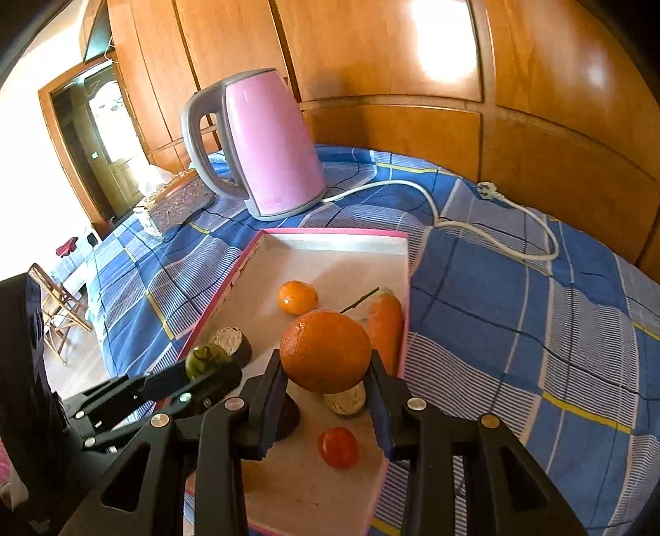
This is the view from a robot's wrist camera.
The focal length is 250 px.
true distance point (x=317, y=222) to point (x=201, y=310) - 195 mm.
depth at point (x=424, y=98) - 312 mm.
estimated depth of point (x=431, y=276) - 260 mm.
